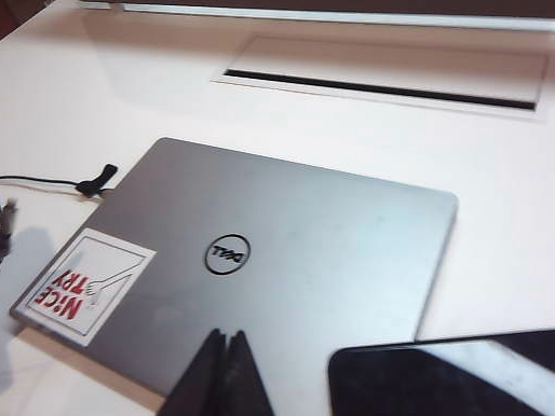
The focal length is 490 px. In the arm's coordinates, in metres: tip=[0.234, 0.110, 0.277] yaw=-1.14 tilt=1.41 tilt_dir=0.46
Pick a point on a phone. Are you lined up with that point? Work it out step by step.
Phone: at (476, 378)
Spot straight below the gripper: below the picture
Error right in the picture ≈ 0.089 m
Error up in the picture ≈ 0.097 m
Picture right, in the arm's axes = (cos(yaw), sin(yaw)) = (cos(-1.14), sin(-1.14)) = (0.418, -0.909)
Picture up, in the arm's axes = (-sin(yaw), cos(yaw)) = (0.909, 0.418)
Move = error right × picture right + error up × picture up = 0.089 × (0.418, -0.909) + 0.097 × (0.909, 0.418) = (0.125, -0.040) m
Target = tip + move = (0.234, 0.110) + (0.125, -0.040) = (0.359, 0.070) m
Length of the move = √(0.125² + (-0.040)²) = 0.131 m
Lined up (within 0.02 m)? 0.131 ≥ 0.02, so no
